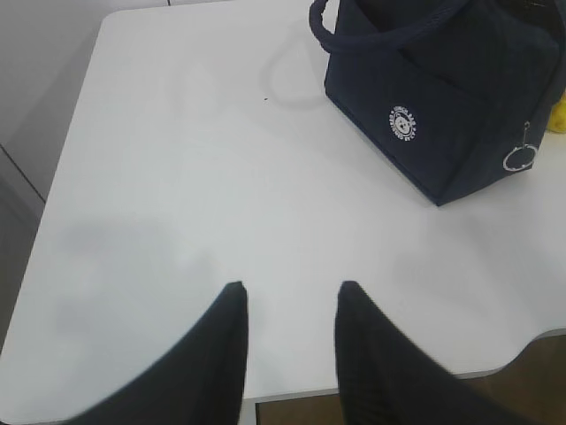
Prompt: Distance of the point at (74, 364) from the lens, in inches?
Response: 13.6in

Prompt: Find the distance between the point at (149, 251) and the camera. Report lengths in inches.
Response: 16.0in

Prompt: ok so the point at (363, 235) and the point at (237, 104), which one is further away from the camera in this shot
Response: the point at (237, 104)

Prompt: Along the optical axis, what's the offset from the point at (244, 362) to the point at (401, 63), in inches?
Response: 10.3in

